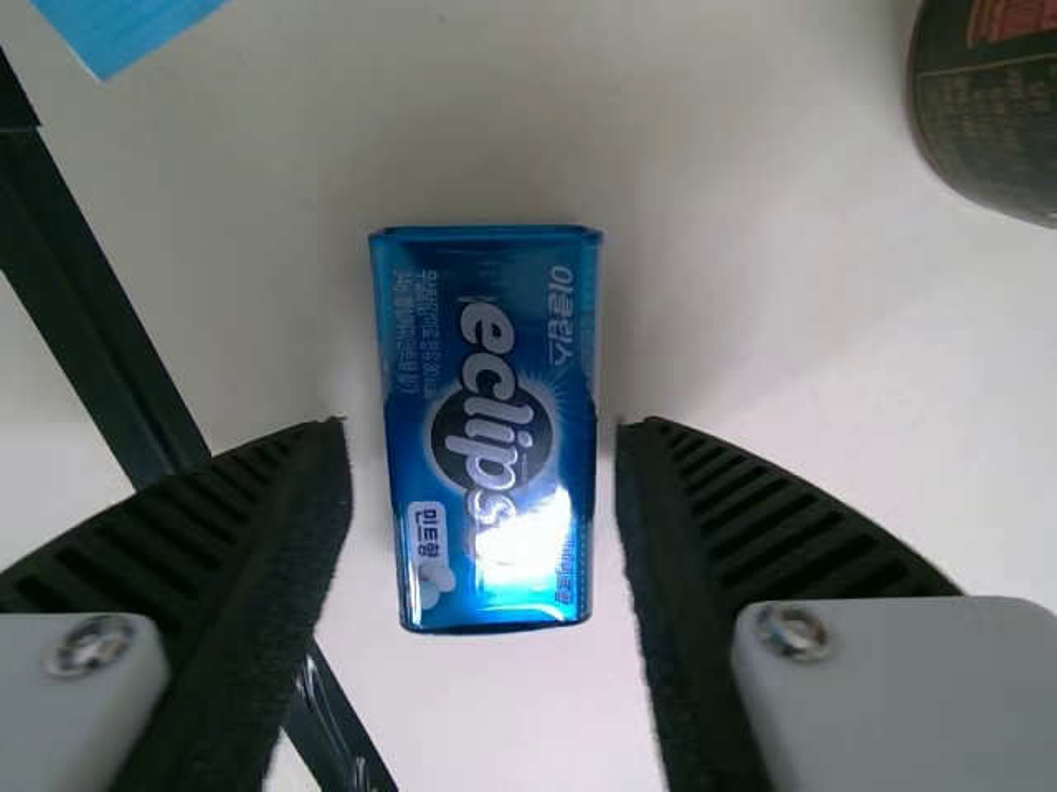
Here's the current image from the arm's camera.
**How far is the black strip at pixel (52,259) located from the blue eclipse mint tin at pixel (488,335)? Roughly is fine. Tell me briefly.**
Looks like 9 centimeters.

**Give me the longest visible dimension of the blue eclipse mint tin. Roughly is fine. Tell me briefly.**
I'd say 8 centimeters.

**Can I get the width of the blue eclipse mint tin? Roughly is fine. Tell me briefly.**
Approximately 4 centimeters.

